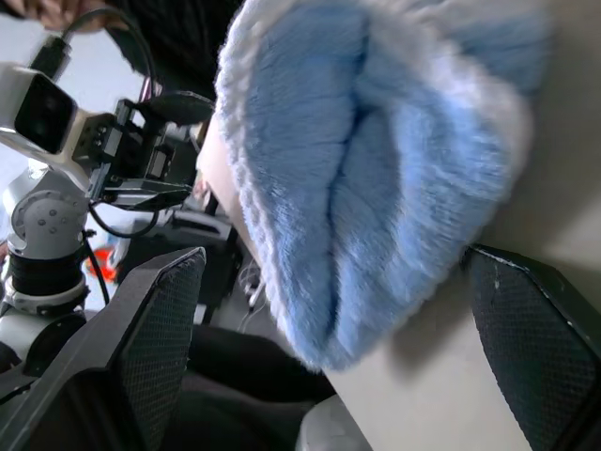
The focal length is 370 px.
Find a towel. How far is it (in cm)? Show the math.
Position in the image: (374, 116)
Edges: (236, 185), (513, 185)
Size in the image = 513 − 236 = 277 px
Actual size ≈ 6.7 cm
Distance from the camera = focal length × actual size / size in the image = 370 × 6.7 / 277 = 8.9 cm
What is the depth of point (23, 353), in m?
0.315
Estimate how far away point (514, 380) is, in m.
0.075
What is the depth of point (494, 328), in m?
0.083
